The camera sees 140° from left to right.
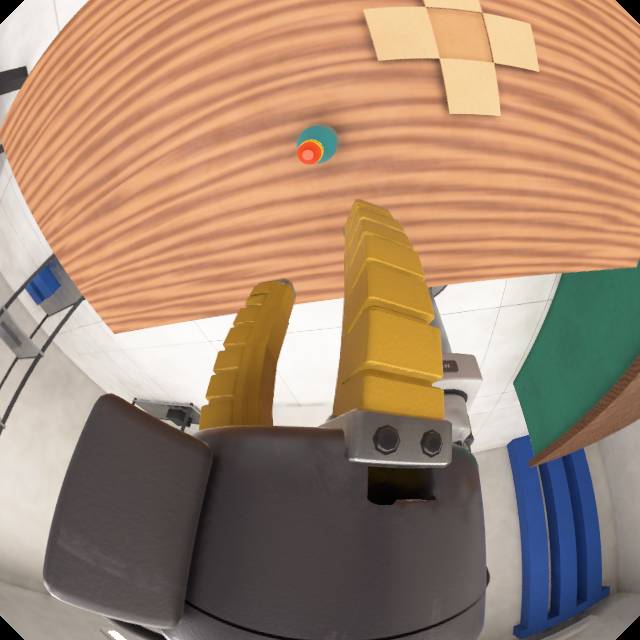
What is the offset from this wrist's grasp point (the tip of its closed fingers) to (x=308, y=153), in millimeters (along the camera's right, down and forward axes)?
(-22, -153, 94)

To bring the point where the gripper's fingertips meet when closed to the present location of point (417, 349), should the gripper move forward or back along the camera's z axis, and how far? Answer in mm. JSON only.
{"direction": "back", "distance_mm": 92}

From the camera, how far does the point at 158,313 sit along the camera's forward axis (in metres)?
0.702

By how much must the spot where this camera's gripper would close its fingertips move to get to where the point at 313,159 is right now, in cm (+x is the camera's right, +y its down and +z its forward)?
(-1.7, -15.2, 10.4)

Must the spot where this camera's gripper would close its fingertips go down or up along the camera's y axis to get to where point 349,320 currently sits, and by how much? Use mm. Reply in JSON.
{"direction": "down", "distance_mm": 19}

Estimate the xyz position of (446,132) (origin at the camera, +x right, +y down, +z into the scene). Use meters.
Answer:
(0.214, -0.317, 0.328)

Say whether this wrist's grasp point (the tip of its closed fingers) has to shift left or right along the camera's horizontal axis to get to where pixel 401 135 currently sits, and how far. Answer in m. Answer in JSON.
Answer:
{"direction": "right", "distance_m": 0.125}

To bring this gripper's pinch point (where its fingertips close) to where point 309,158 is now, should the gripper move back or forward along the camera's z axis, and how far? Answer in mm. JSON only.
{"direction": "forward", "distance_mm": 98}

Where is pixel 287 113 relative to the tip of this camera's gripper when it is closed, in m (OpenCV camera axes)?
(-0.064, -0.320, 0.197)

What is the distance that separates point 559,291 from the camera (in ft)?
4.307

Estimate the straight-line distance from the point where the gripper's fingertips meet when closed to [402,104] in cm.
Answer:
38.8

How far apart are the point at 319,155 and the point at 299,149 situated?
2.2 centimetres

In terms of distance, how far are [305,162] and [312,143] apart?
0.023 meters

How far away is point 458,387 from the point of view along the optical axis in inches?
20.41

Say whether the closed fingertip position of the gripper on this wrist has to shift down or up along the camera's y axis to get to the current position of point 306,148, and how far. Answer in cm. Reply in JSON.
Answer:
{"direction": "up", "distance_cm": 15.9}

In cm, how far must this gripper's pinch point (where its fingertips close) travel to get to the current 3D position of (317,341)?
179.1

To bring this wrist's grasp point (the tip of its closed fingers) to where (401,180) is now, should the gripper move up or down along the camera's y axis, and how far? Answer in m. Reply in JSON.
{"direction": "up", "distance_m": 0.228}

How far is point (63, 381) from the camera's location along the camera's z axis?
2640 mm

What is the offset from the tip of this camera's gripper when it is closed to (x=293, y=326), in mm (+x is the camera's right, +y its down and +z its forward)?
(-196, 65, 1690)

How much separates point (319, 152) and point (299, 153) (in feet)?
0.070
